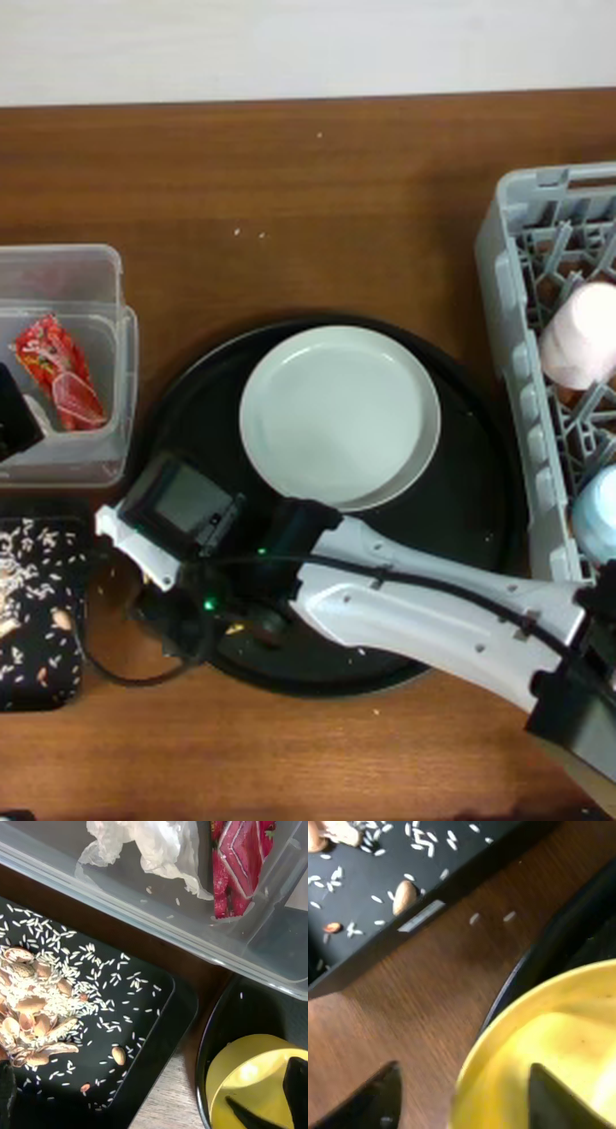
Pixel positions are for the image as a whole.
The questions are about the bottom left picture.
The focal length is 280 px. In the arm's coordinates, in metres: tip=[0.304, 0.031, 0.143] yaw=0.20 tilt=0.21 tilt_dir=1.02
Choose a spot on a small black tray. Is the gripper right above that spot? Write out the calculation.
Small black tray: pixel (164, 1013)
Spot straight below the gripper: (125, 962)
Offset right in the image ≈ 0.035 m
Offset up in the image ≈ -0.051 m
Image right, in the arm's axes = (cos(yaw), sin(yaw)) = (cos(0.20), sin(0.20)) = (0.980, 0.199)
Image up, in the arm's axes = (-sin(yaw), cos(yaw)) = (-0.199, 0.980)
Move = offset right × image right + offset up × image up = 0.035 × (0.980, 0.199) + (-0.051) × (-0.199, 0.980) = (0.044, -0.043) m
New position = tip + move = (0.304, 0.031) + (0.044, -0.043) = (0.348, -0.012) m
Length of the move = √(0.044² + (-0.043)²) = 0.062 m
Lined up (within 0.02 m)? 0.062 ≥ 0.02, so no
